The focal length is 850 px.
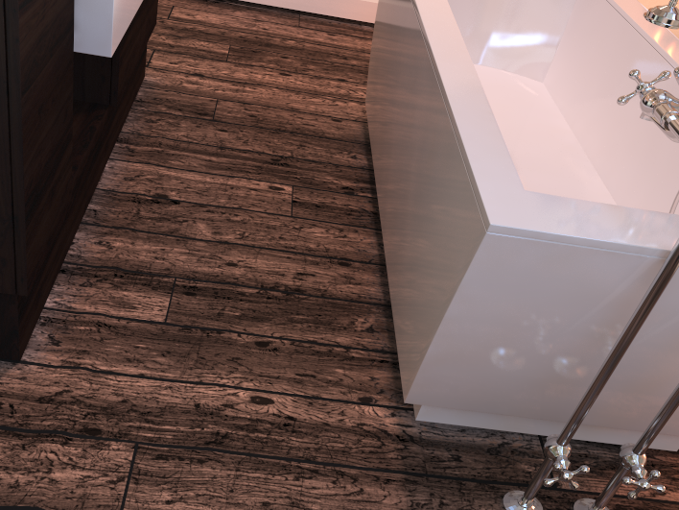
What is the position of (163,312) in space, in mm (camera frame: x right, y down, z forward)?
(-439, 143, 2102)

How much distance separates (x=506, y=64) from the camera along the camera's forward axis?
128 inches

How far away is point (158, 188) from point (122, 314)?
66 centimetres

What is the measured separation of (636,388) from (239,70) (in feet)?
7.75

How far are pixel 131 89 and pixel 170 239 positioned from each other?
87 centimetres

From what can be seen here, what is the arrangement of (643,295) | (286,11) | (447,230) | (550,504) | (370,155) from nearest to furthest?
(643,295) < (447,230) < (550,504) < (370,155) < (286,11)

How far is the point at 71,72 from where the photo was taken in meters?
1.84

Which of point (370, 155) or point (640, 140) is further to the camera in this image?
point (370, 155)

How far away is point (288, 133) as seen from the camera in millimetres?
3148

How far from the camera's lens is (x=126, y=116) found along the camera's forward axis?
2982 millimetres

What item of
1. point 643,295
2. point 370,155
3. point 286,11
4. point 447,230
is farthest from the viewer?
point 286,11

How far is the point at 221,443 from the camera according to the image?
1769mm

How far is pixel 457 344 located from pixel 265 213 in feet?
3.74

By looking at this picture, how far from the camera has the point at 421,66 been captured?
84.6 inches

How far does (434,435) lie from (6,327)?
98 cm

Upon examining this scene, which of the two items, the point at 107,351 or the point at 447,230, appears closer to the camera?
the point at 447,230

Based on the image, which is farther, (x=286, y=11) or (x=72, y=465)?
(x=286, y=11)

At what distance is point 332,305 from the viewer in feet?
7.44

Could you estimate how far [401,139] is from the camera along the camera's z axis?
2265 mm

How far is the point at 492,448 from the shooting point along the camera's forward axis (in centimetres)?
192

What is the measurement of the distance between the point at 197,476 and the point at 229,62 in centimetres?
235

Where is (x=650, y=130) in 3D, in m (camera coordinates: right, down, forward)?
(0.86, -0.34, 2.41)

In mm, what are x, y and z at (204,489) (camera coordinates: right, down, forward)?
(-268, 466, 1658)
